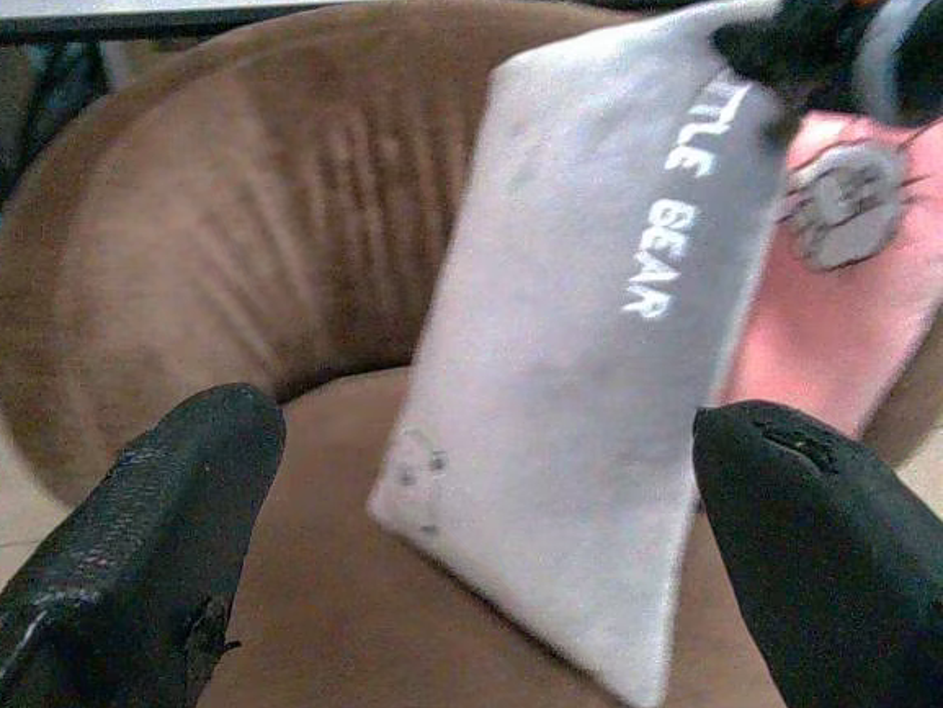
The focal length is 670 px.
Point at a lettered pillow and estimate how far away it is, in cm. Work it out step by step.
Position in the image: (618, 371)
Edge pixels: (512, 617), (655, 17)
Span in the image = sqrt((655 - 512)**2 + (617 - 17)**2) = 617 px
True span ~ 41.0 cm
Distance = focal length * true span / span in the image = 670 * 41.0 / 617 = 44.5 cm
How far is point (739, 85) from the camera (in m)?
0.375
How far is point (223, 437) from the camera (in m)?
0.081
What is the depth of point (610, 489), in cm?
42.5
